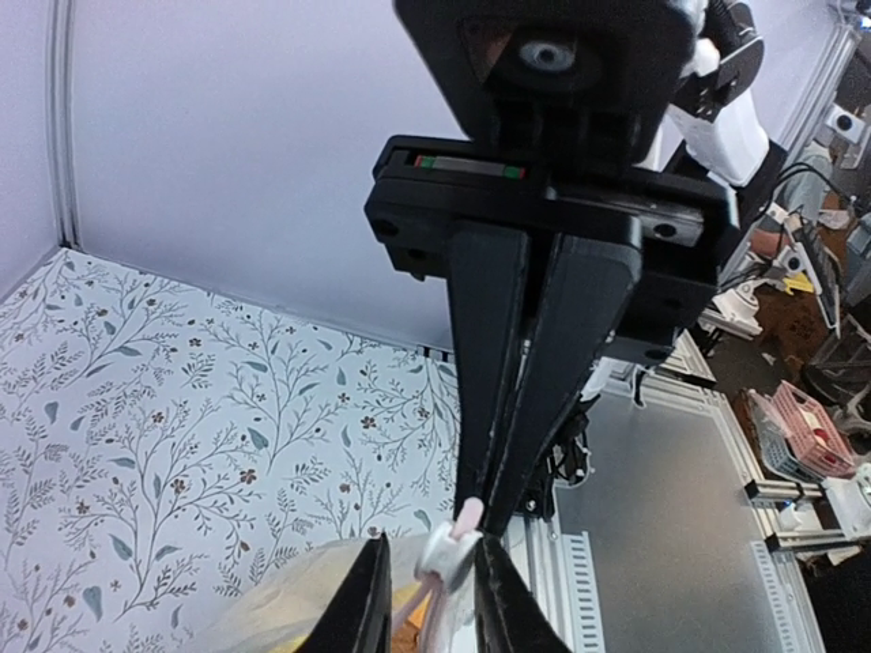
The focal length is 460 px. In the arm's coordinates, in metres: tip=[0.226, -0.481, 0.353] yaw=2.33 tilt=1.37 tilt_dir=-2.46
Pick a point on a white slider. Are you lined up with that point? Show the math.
White slider: pixel (448, 557)
Spot straight below the gripper: (432, 555)
Gap right in the image ~ 0.002 m
Gap up in the image ~ -0.002 m
Image right, in the arm's axes = (cos(yaw), sin(yaw)) = (cos(2.33), sin(2.33)) = (-0.688, 0.725)
Image up, in the arm's axes = (-sin(yaw), cos(yaw)) = (-0.725, -0.688)
Move = gap right * image right + gap up * image up = 0.002 * (-0.688, 0.725) + (-0.002) * (-0.725, -0.688) = (0.000, 0.003) m
Goal = tip + move = (0.226, -0.481) + (0.000, 0.003) = (0.226, -0.478) m
Length of the move = sqrt(0.000**2 + 0.003**2) = 0.003 m
Lined up (within 0.02 m)? 0.003 < 0.02, so yes
